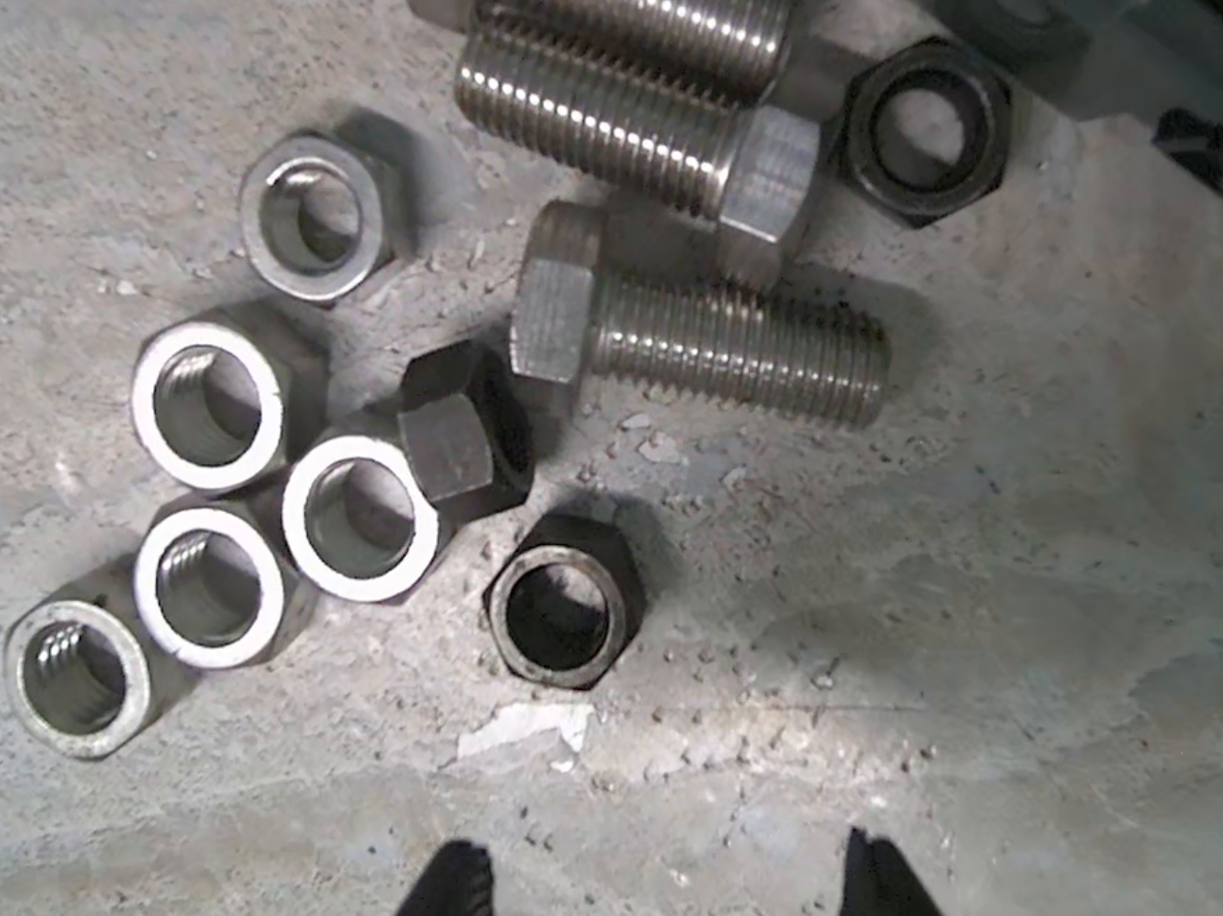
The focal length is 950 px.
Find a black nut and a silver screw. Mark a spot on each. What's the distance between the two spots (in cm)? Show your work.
Black nut: at (459, 411), depth ~ 12.2 cm
Silver screw: at (720, 342), depth ~ 12.2 cm
Difference across the image ~ 3.5 cm
Depth difference = 12.2 - 12.2 = 0.0 cm
Straight-line distance = sqrt(difference across the image**2 + depth difference**2) = sqrt(3.5**2 + 0.0**2) = 3.5 cm
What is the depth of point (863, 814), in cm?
14.4
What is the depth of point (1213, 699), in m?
0.137
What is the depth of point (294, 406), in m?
0.135
